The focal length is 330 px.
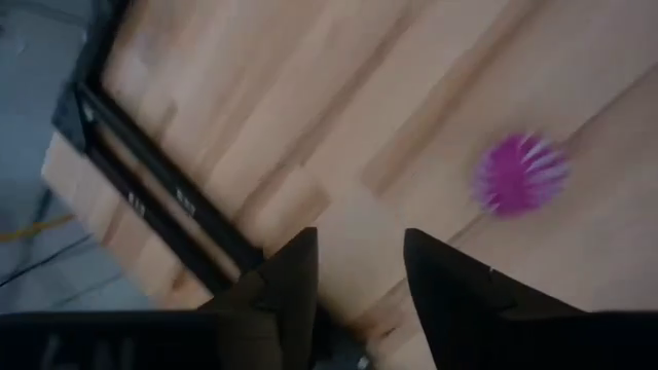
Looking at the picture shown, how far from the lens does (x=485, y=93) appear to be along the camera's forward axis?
23.9 cm

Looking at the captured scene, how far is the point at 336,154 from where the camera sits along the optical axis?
29.4 centimetres

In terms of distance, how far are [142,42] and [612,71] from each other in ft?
1.339

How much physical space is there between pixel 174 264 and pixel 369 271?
249 millimetres

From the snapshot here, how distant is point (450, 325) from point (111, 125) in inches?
16.45

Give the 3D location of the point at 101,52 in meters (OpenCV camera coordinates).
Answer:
(-0.254, -0.149, 0.363)

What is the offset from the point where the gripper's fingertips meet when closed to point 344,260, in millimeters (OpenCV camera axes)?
(3, 49, 207)

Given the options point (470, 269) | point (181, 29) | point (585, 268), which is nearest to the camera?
point (470, 269)

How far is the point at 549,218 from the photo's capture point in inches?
9.59

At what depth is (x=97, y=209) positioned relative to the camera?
0.437 metres

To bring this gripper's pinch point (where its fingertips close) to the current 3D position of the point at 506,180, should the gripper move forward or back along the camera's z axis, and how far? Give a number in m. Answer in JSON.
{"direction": "forward", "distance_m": 0.136}

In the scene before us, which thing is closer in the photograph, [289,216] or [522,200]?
[522,200]

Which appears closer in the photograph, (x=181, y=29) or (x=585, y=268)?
(x=585, y=268)

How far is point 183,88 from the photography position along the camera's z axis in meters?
0.340

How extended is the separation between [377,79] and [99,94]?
1.055 ft

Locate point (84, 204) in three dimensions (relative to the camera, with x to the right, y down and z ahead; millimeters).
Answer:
(-334, 21, 446)

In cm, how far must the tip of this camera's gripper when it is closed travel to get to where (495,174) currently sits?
18.1

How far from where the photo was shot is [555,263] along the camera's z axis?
249mm

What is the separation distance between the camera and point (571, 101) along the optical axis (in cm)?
22.2

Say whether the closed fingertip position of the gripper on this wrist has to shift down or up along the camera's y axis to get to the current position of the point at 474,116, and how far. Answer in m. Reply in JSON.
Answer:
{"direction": "up", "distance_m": 0.072}

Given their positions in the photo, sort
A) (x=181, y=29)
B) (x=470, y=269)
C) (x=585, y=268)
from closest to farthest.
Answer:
1. (x=470, y=269)
2. (x=585, y=268)
3. (x=181, y=29)

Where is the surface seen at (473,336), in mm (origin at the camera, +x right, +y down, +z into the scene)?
(28, 29, 66)

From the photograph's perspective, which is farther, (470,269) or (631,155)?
(631,155)

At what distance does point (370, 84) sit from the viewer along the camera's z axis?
269mm

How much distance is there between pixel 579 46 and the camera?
213 mm

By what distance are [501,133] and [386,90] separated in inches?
3.61

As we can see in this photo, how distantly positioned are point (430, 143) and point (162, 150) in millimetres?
287
